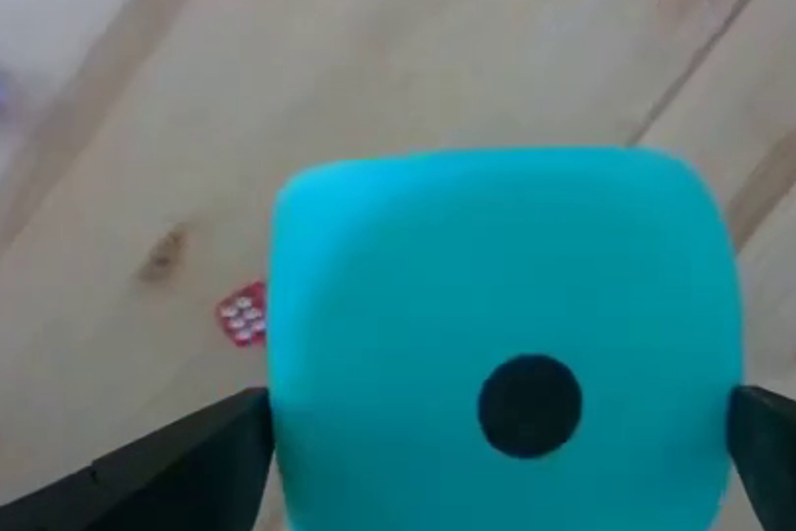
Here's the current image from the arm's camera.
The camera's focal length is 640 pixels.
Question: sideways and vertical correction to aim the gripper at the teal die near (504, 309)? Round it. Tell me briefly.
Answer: 0 cm to the left and 2 cm up, roughly.

